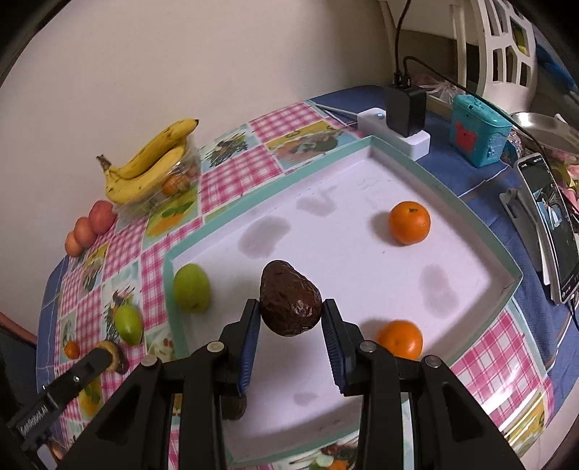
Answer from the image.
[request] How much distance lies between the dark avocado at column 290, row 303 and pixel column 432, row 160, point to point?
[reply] roughly 27.1 centimeters
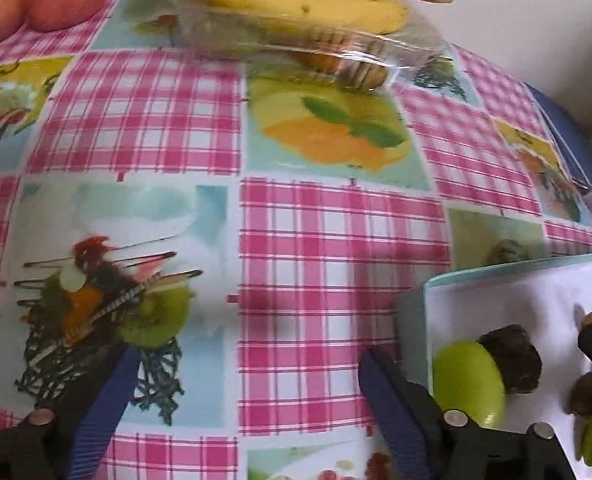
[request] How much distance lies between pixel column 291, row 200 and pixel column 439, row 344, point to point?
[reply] roughly 10.9 centimeters
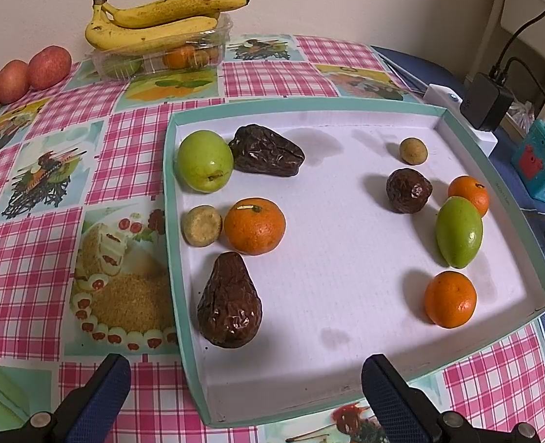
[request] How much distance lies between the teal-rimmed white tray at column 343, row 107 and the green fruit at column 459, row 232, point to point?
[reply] roughly 15.5 centimeters
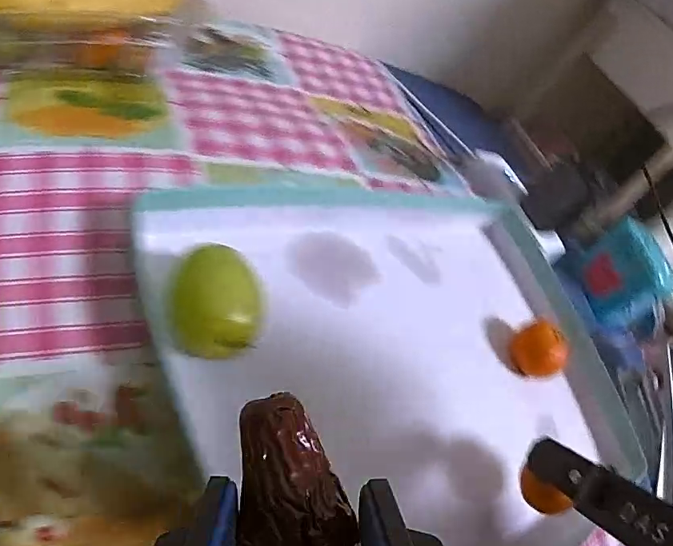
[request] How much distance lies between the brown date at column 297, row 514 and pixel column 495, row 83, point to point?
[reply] roughly 67.6 centimeters
